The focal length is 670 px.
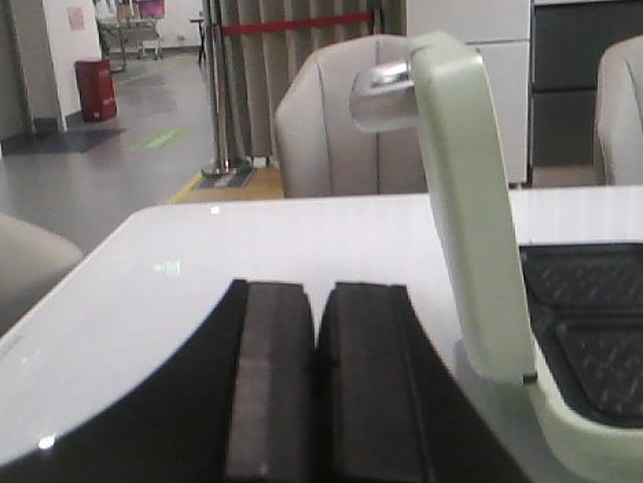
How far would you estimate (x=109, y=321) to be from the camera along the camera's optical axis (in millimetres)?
639

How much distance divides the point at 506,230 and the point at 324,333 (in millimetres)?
231

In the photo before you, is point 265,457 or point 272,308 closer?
point 265,457

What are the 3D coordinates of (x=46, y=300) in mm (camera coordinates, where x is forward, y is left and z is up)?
(688, 276, -58)

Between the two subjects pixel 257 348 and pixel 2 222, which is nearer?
pixel 257 348

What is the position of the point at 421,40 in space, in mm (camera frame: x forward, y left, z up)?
(446, -67, 135)

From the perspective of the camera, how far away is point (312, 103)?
5.228ft

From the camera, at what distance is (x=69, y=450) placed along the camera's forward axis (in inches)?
2.88

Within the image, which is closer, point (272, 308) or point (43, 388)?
point (272, 308)

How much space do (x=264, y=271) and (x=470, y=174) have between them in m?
0.438

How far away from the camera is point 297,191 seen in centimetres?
160.2

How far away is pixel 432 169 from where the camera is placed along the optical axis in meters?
0.351

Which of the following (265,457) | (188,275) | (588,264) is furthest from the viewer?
(188,275)

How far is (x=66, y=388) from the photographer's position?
53.5 centimetres

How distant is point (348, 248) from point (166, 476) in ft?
2.309

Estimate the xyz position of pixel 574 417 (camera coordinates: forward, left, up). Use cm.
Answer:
(36.4, -13.2, -9.1)

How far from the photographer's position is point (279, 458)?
0.077 m

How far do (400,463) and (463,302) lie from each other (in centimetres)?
27.3

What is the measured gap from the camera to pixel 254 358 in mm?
94

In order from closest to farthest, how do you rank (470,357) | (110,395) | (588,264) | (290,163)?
(470,357) < (110,395) < (588,264) < (290,163)

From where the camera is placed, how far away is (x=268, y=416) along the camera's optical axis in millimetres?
84

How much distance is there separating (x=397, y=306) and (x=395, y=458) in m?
0.034

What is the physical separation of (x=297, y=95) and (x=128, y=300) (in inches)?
38.57
